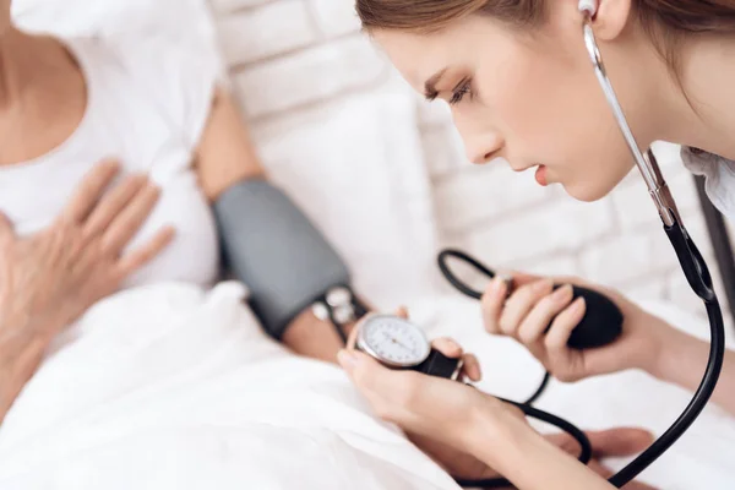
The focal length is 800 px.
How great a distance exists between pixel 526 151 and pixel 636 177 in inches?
30.3

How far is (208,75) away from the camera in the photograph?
113 cm

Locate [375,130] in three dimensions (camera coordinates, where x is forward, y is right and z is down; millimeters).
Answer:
(1189, 12, -171)

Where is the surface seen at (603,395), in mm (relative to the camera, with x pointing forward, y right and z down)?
(888, 263, 167)

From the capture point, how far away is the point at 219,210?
1.09 m

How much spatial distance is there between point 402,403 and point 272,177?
1.95 feet

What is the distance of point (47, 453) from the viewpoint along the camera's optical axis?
70cm

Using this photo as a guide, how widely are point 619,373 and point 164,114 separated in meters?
0.69

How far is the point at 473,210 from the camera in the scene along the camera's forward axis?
131 cm

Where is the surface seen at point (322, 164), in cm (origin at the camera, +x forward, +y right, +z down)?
(119, -7, -12)

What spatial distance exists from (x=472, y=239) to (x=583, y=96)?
0.73 metres

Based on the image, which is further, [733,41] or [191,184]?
[191,184]

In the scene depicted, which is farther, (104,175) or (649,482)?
(104,175)

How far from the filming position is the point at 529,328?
750 mm

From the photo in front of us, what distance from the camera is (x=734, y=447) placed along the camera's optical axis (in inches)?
30.0

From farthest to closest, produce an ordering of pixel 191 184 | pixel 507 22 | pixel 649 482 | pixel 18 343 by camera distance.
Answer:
pixel 191 184 > pixel 18 343 > pixel 649 482 > pixel 507 22

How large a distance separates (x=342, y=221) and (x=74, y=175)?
382mm

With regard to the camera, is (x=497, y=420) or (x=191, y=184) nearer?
(x=497, y=420)

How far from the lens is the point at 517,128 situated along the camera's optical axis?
2.07 ft

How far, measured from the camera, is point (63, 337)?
94 cm

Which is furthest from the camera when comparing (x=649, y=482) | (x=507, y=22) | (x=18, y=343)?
(x=18, y=343)

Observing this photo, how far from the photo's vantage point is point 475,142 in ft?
2.15

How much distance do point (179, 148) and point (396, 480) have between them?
651 millimetres
